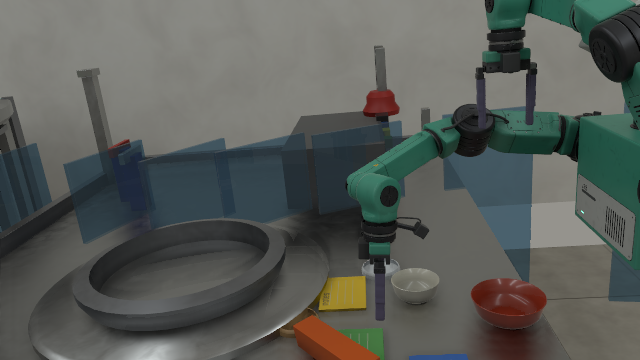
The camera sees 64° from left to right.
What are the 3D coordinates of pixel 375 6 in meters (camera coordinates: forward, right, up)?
(3.543, 0.385, 1.202)

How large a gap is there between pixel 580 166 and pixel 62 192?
4.087 m

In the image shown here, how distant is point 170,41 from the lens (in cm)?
372.2

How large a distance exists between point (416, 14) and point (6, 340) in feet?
10.255

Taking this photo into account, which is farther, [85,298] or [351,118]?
[351,118]

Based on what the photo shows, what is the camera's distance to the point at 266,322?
1110 millimetres

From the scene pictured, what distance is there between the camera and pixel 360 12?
3.563 meters

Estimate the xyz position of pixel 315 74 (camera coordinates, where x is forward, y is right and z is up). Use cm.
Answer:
(371.7, -3.3, 76.7)

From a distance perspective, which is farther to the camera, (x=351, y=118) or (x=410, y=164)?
(x=351, y=118)

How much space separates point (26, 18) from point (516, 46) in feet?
12.726

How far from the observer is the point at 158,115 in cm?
390.0

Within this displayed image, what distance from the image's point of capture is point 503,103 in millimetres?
3680

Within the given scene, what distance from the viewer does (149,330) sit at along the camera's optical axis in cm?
112.1

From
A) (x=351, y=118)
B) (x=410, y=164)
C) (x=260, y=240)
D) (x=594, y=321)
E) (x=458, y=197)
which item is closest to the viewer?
(x=410, y=164)

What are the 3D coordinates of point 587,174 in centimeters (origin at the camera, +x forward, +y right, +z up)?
(99.1, 51.9, 1.1)

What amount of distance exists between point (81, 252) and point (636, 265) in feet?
5.010

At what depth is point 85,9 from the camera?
3.697 metres

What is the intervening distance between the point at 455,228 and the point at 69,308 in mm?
1080

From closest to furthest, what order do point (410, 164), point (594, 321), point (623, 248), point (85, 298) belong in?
point (623, 248), point (410, 164), point (85, 298), point (594, 321)

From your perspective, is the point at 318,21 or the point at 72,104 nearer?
the point at 318,21

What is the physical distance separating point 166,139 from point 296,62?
1178mm

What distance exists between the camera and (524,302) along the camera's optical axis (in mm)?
1108

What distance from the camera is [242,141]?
3914 mm
